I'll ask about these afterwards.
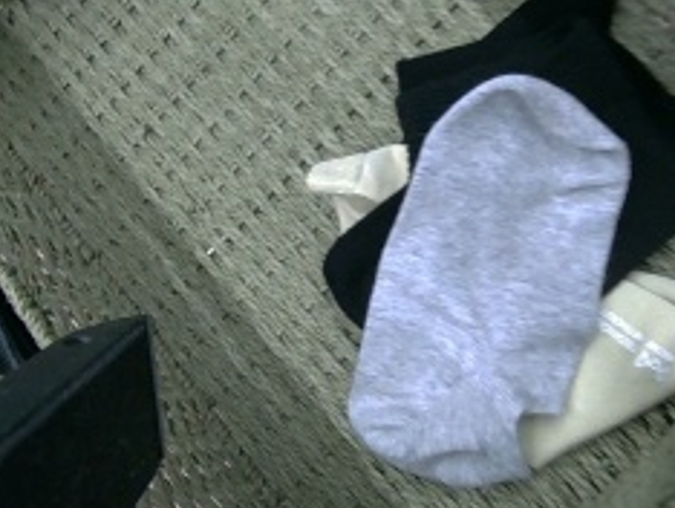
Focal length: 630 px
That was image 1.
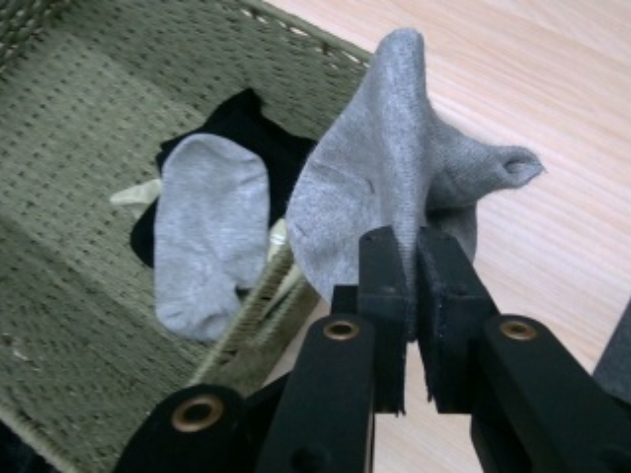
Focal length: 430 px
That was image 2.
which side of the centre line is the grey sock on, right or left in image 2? left
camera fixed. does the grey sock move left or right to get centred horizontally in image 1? left
